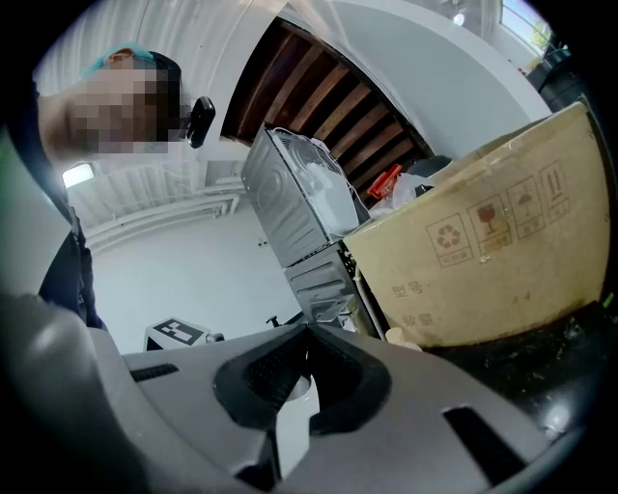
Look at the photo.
| depth to the spot at pixel (204, 250) | 6.2 feet |
| nearer to lens (the spot at pixel (391, 224) / the spot at pixel (253, 314)) | the spot at pixel (391, 224) |
| Euclidean the spot at pixel (391, 224)–the spot at pixel (207, 205) | 7.8 feet |
| the spot at pixel (241, 248) camera distance | 7.3 feet |
| the spot at pixel (194, 154) distance from lens | 3.5 feet |
| more remote of the spot at pixel (300, 246) and the spot at pixel (207, 205) | the spot at pixel (207, 205) |
